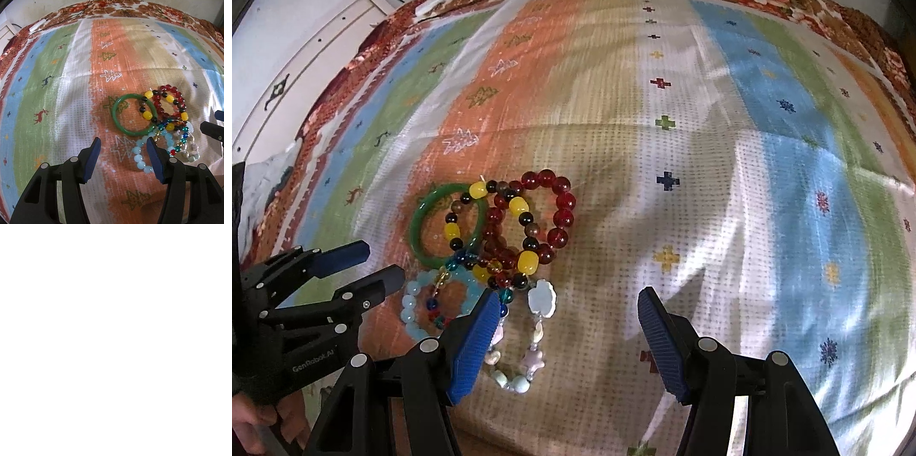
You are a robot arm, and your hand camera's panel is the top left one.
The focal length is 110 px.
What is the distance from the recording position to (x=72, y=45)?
0.862ft

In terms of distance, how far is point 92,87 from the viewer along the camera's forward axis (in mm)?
188

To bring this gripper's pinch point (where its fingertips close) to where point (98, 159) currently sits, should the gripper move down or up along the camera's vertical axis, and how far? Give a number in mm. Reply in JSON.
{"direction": "down", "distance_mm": 29}

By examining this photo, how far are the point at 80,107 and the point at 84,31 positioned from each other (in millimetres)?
334

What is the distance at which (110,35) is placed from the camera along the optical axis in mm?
279

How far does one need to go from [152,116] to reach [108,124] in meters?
0.067

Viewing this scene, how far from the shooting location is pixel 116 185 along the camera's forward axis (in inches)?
4.65

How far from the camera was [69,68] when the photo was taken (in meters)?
0.215

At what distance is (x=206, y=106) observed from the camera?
162 millimetres

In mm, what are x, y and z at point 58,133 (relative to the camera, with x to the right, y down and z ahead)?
(-86, 33, 151)

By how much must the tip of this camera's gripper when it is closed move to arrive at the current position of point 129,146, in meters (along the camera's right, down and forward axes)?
(0.010, 0.013, 0.014)

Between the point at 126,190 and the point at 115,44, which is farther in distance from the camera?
the point at 115,44

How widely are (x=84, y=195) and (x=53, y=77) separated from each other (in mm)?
230

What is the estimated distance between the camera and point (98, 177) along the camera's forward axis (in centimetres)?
12.4

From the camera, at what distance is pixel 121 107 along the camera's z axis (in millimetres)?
172

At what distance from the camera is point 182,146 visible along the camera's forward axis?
132 millimetres

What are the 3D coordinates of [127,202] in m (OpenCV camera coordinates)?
(0.017, 0.126, 0.106)

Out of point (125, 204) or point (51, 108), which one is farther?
point (51, 108)

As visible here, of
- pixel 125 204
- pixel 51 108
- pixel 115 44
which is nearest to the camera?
pixel 125 204

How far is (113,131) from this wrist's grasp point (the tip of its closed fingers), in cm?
2.8

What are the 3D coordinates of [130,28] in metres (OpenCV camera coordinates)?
(0.059, -0.319, 0.307)

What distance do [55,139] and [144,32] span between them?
0.410 meters

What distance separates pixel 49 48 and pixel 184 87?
0.417m

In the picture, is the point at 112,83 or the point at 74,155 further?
the point at 112,83

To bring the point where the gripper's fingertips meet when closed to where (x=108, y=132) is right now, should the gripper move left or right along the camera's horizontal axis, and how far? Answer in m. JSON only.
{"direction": "left", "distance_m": 0.019}

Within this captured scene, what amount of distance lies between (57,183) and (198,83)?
1.150 ft

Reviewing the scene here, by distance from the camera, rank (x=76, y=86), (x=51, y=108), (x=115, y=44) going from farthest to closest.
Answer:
(x=115, y=44), (x=76, y=86), (x=51, y=108)
